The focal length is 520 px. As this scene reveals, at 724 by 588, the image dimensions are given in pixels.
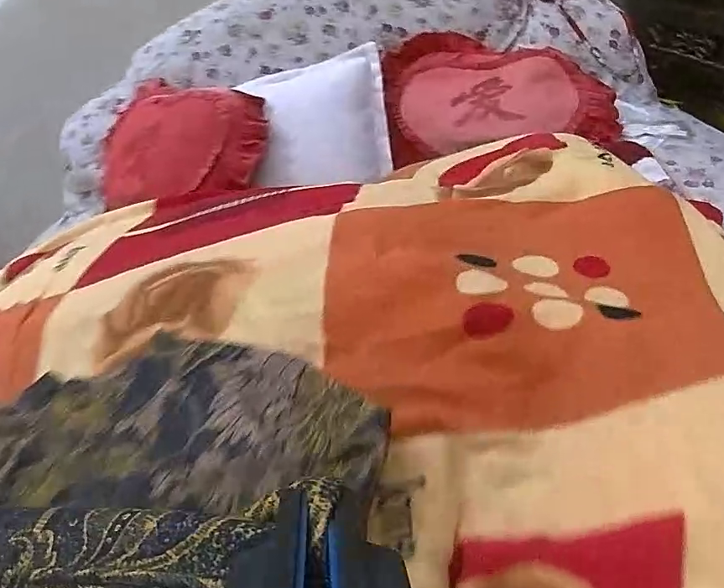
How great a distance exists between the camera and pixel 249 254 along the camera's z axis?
445 millimetres

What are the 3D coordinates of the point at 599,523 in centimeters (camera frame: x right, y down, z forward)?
(13.5, 12.1, 24.4)

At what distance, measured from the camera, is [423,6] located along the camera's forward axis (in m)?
0.93

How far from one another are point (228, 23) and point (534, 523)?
1080mm

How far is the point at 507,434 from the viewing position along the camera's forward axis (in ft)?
1.04

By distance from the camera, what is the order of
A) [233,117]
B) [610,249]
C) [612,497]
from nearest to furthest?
1. [612,497]
2. [610,249]
3. [233,117]

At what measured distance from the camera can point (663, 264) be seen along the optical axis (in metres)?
0.40

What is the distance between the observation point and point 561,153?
52.7 centimetres

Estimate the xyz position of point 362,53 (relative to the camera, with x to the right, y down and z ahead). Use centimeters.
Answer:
(0.7, -47.0, 92.8)

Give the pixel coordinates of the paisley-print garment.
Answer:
(118,447)

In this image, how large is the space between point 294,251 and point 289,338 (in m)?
0.09

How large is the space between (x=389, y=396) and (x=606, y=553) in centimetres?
17.6

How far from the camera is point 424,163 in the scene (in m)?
0.69

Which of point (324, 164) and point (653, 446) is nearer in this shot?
point (653, 446)

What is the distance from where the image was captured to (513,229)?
45.2cm

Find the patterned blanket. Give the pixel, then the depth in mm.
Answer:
(571,397), 315 mm

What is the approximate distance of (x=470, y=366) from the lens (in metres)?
0.35

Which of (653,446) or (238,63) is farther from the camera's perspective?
(238,63)

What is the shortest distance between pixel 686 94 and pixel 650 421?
3.478 feet
